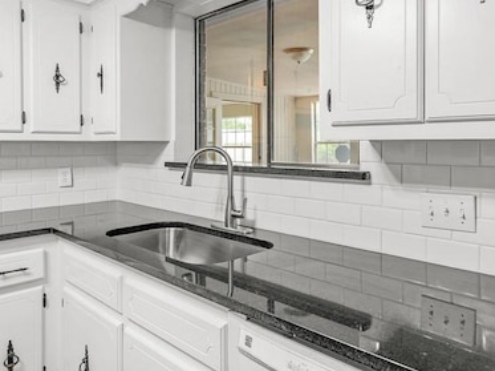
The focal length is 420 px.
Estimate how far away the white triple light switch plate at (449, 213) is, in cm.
134.3
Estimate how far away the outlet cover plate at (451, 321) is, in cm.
97.1
